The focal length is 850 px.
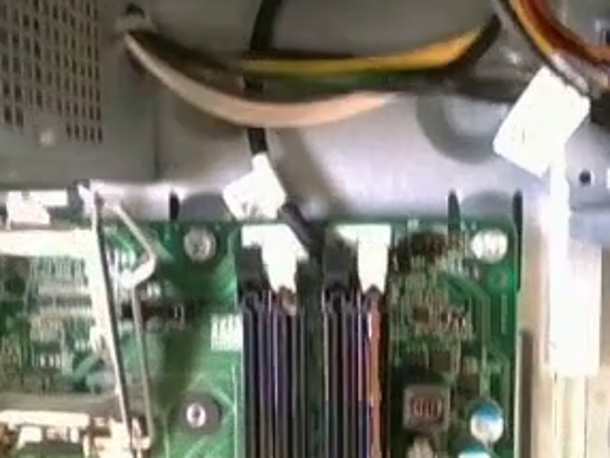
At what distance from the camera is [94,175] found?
0.179m

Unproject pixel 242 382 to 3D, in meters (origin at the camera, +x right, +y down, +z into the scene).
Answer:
(-0.016, 0.039, 0.212)

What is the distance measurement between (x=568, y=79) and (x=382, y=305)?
6.7 cm

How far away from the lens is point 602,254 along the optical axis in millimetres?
212

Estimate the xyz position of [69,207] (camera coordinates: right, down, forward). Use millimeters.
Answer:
(-52, -5, 188)

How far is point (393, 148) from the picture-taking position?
8.52 inches

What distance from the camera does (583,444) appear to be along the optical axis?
21.7 centimetres

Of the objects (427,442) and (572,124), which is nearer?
(572,124)

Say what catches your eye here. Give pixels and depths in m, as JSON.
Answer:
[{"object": "ram", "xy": [367, 369], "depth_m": 0.200}]

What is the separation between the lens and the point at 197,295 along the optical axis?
21.3 centimetres

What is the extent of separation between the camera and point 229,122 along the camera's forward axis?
219mm

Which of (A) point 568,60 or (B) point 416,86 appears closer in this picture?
(A) point 568,60

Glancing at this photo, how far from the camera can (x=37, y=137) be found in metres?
0.152

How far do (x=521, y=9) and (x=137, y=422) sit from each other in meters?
0.133

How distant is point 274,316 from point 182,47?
2.63 inches

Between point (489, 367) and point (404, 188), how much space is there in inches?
1.98

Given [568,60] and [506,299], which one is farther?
[506,299]

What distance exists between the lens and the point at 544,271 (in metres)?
0.212
